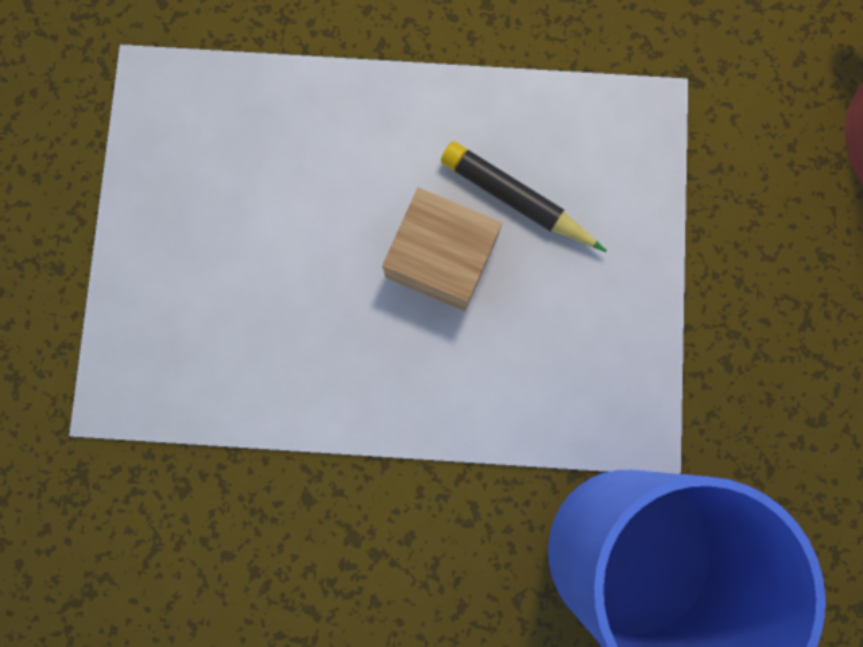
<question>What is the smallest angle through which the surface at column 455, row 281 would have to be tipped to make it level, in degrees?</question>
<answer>approximately 0°</answer>
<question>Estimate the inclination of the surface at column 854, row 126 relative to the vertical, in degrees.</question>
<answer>approximately 0°</answer>
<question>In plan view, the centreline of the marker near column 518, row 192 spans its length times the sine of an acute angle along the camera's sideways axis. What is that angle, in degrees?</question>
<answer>approximately 56°</answer>
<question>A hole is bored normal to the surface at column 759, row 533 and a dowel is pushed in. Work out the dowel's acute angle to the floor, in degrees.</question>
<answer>approximately 0°</answer>
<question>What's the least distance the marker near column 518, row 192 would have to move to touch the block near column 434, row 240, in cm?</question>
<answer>approximately 1.5 cm</answer>
